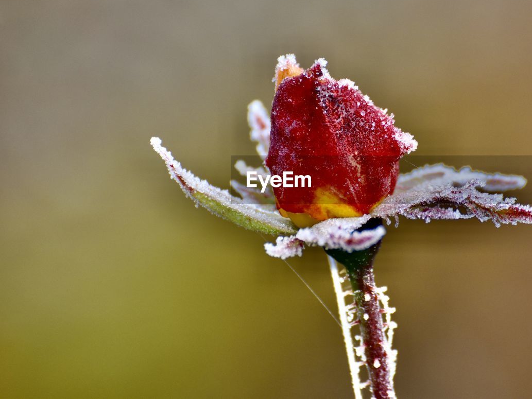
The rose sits 10cm from the camera.
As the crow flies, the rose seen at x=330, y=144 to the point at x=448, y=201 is 2cm.
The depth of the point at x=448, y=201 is 10cm.
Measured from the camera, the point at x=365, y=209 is 10cm away.
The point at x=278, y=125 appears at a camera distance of 10cm.
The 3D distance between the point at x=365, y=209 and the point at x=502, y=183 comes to 2cm.
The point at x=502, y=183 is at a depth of 11cm.
